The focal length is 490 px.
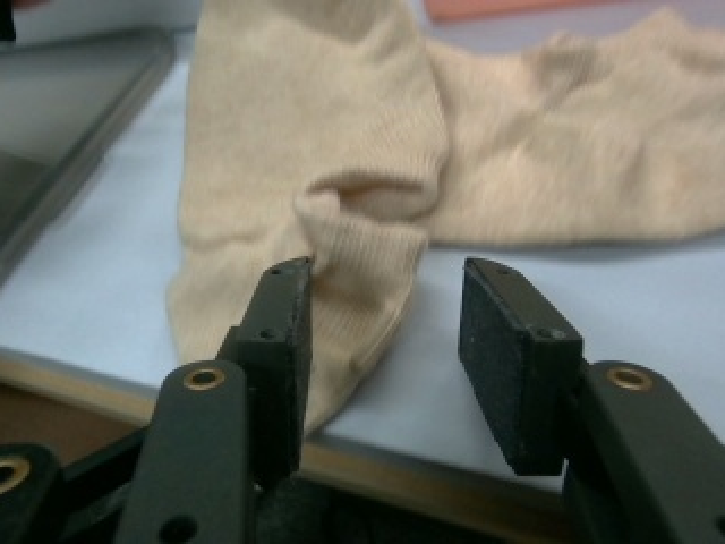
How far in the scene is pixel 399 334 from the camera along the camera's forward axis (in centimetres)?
11.4

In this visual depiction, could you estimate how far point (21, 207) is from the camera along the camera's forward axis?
0.20 meters

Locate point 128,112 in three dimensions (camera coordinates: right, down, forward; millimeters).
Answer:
(-110, -75, 226)

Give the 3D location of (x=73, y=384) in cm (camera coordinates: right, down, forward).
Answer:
(-8.6, 3.3, 14.3)

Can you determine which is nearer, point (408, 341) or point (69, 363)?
point (408, 341)

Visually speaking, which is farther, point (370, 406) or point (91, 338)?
point (91, 338)

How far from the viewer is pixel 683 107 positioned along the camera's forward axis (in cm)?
13.1

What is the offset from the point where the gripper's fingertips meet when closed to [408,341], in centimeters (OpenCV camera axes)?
(0.5, 0.7, 0.1)

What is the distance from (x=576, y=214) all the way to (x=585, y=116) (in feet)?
0.09

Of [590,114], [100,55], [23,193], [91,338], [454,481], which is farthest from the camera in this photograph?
[100,55]

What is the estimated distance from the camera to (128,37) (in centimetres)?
27.3

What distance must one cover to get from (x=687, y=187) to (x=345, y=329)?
0.09 meters

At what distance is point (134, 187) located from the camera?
0.19 m

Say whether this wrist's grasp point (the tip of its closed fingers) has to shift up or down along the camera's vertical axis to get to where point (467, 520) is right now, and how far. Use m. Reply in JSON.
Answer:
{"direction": "down", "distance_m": 0.041}

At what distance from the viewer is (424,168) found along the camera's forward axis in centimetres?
11.0

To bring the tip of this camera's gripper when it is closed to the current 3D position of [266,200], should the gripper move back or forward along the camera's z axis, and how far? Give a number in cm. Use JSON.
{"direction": "forward", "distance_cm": 2.3}

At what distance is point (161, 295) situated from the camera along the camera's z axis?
15.0 cm

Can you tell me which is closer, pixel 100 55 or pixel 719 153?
pixel 719 153

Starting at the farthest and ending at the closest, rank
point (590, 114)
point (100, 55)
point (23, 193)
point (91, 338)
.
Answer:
point (100, 55) > point (23, 193) > point (91, 338) > point (590, 114)

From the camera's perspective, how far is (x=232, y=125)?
15.2 centimetres

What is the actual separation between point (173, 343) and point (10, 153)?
17.8 cm

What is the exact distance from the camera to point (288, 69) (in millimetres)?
156

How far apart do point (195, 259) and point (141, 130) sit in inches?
4.54

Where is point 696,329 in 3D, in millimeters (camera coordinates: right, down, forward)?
(69, 12, 104)

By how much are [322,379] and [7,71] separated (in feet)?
1.10

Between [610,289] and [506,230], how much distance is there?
1.13 inches

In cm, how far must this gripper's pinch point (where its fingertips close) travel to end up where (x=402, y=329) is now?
0.8
